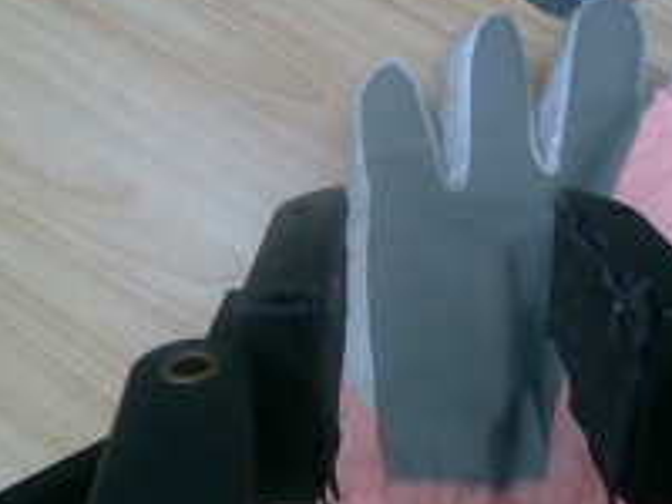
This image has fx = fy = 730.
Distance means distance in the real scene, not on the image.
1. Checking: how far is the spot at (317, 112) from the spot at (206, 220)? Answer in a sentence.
In the real scene, the spot at (317, 112) and the spot at (206, 220) are separated by 0.051m, point to point.
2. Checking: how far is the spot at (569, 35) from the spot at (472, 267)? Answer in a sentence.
In the real scene, the spot at (569, 35) and the spot at (472, 267) are separated by 0.088m, point to point.
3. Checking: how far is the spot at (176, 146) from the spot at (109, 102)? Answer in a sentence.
In the real scene, the spot at (176, 146) and the spot at (109, 102) are separated by 0.029m, point to point.
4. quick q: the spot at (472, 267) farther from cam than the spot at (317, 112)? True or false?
false
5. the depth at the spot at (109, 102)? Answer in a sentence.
The range from the camera to the spot at (109, 102) is 0.236m.
